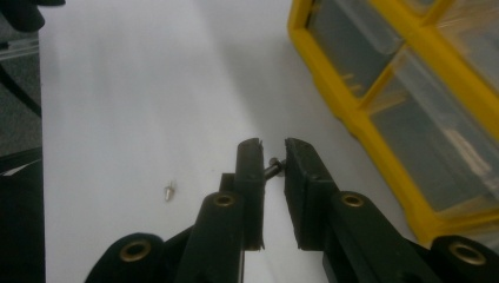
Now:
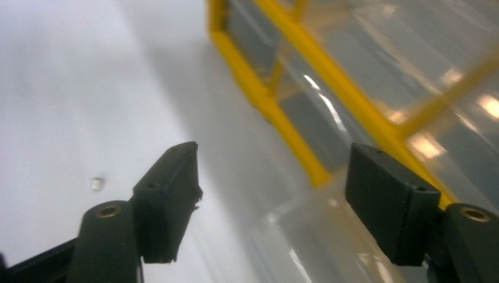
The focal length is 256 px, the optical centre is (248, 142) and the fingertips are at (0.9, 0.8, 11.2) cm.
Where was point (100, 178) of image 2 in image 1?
[171, 188]
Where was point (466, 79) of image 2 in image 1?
out of view
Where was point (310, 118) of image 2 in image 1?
[415, 139]
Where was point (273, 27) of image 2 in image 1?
[389, 30]
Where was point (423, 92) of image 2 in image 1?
out of view
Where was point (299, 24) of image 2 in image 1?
[434, 28]
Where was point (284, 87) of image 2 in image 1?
[383, 99]
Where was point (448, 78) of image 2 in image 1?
out of view
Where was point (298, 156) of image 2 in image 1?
[389, 181]
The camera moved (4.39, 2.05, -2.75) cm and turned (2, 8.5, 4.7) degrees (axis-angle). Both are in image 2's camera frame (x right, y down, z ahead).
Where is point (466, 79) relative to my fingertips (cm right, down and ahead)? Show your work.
Match in image 1: out of view, so can't triangulate
Estimated depth: about 12.1 cm
Right of the camera = (x - centre x) * depth / focal length = (466 - 248) * 12.1 / 256 = 10.3 cm
Down from the camera = (y - centre y) * depth / focal length = (79 - 142) * 12.1 / 256 = -3.0 cm
From the fingertips = (right, down, depth) - fingertips = (10.3, -3.0, 12.1) - (0.9, 0.8, 11.2) = (9.4, -3.8, 0.9) cm
If I closed now, would that point be between the fingertips? no
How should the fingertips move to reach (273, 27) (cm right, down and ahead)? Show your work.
Match in image 1: (389, 30)
Lens distortion: small
With the camera's turn undone = (389, 30) rotated by (-2, -8.5, -4.7) degrees = (333, 38)
Shift in x = 333 - 273 = 60 px
Pixels from centre = 333 - 248 = 85 px
Depth = (focal length * move right - pixels from centre * move ahead) / shift = (256 * 4.39 - 85 * (-2.75)) / 60 = (1123.84 - (-233.75)) / 60 = 1357.59 / 60 = 22.6 cm
Right of the camera = (x - centre x) * depth / focal length = (273 - 248) * 22.6 / 256 = 2.2 cm
Down from the camera = (y - centre y) * depth / focal length = (27 - 142) * 22.6 / 256 = -10.2 cm
From the fingertips = (right, down, depth) - fingertips = (2.2, -10.2, 22.6) - (0.9, 0.8, 11.2) = (1.3, -11.0, 11.4) cm
If I closed now, would that point be between the fingertips? no
